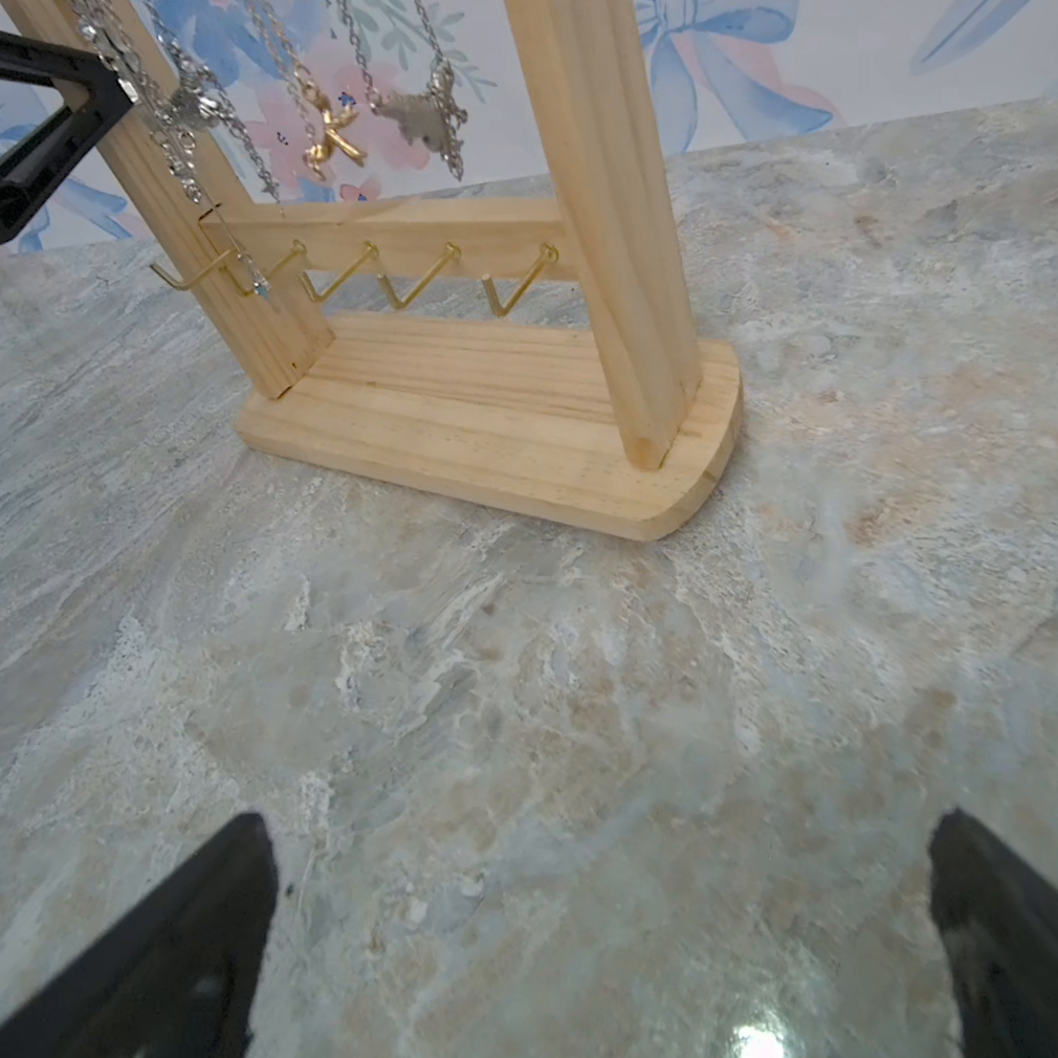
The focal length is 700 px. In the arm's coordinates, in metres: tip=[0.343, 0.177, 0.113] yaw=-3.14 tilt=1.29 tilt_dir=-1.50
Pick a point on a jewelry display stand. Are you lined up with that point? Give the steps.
Jewelry display stand: pixel (500, 413)
Where the gripper would land if lowered straight down: (716, 1023)
Gap right in the image ≈ -0.071 m
Gap up in the image ≈ 0.194 m
Image right, in the arm's axes = (cos(yaw), sin(yaw)) = (cos(-3.14), sin(-3.14)) = (-1.000, -0.002)
Image up, in the arm's axes = (-sin(yaw), cos(yaw)) = (0.002, -1.000)
Move = gap right · image right + gap up · image up = -0.071 · (-1.000, -0.002) + 0.194 · (0.002, -1.000) = (0.071, -0.194) m
Goal = tip + move = (0.343, 0.177) + (0.071, -0.194) = (0.414, -0.017) m
Length of the move = √(0.071² + (-0.194)²) = 0.207 m
Lined up (within 0.02 m)? 0.207 ≥ 0.02, so no
